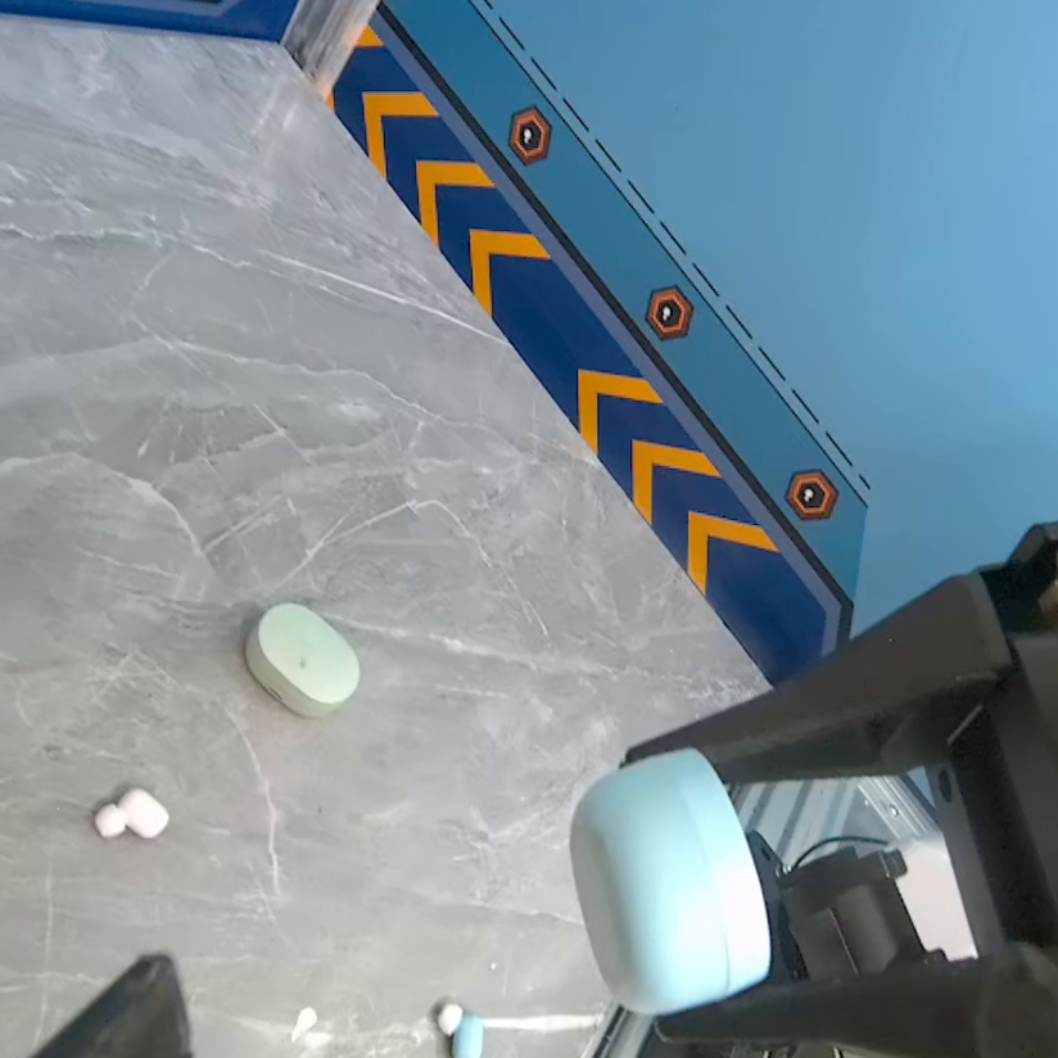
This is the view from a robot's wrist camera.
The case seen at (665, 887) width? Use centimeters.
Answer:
~3.2 centimeters
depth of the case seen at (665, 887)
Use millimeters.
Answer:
~146 millimeters
